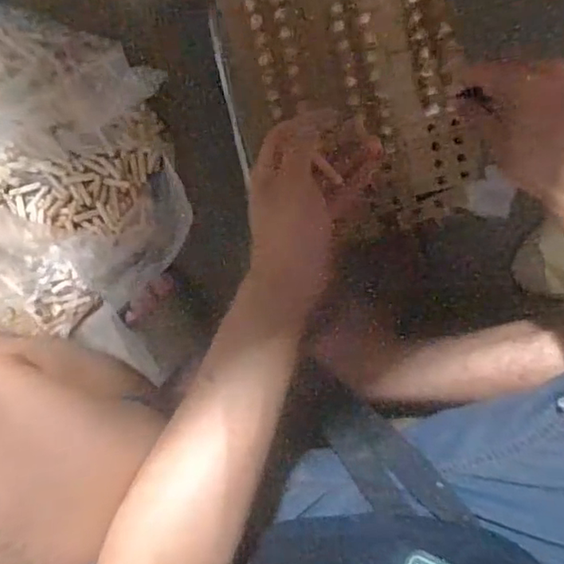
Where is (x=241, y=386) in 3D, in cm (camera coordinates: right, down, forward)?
(-2.9, 6.9, 37.9)

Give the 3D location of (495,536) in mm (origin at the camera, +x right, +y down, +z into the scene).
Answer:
(169, 206, 487)

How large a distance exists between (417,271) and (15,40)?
499 millimetres

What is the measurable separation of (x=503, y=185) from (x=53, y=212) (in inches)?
19.17

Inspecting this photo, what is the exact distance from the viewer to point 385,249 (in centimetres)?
56.7

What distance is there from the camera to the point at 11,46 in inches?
24.01

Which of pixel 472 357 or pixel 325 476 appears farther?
pixel 472 357

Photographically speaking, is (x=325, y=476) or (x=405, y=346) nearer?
(x=325, y=476)

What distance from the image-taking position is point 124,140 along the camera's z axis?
2.180 ft

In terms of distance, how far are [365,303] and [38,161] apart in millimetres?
408

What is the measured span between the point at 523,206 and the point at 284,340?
30.7cm

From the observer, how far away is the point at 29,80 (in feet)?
2.022

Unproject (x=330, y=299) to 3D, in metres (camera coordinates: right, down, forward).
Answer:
(0.044, 0.016, 0.566)

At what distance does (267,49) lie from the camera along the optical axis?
47.8 centimetres

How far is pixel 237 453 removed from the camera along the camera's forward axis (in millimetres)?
371

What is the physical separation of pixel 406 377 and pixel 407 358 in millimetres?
20

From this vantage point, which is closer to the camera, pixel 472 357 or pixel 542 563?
pixel 542 563

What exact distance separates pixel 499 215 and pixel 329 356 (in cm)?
21.0

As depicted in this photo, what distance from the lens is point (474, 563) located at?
47.7 cm

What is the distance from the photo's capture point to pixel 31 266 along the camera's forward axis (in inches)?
25.53

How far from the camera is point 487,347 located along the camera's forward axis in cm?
57.0
